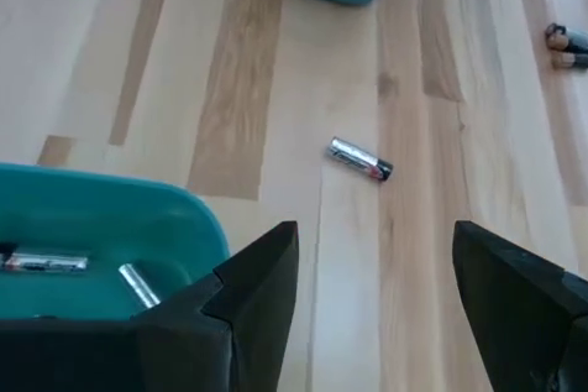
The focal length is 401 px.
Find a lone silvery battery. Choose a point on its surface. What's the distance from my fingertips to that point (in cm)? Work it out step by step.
Where the fingertips would meet: at (376, 239), depth ≈ 10.9 cm
Lone silvery battery: at (362, 161), depth ≈ 29.3 cm
Ahead = object depth - fingertip depth = 29.3 - 10.9 = 18.4 cm
Right of the fingertips ≈ 0.8 cm
Down from the fingertips ≈ -2.6 cm
Total distance = sqrt(ahead^2 + right^2 + down^2) = sqrt(18.4^2 + 0.8^2 + (-2.6)^2) = 18.6 cm
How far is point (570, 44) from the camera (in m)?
0.42
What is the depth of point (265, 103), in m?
0.30
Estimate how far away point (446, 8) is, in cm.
40.4
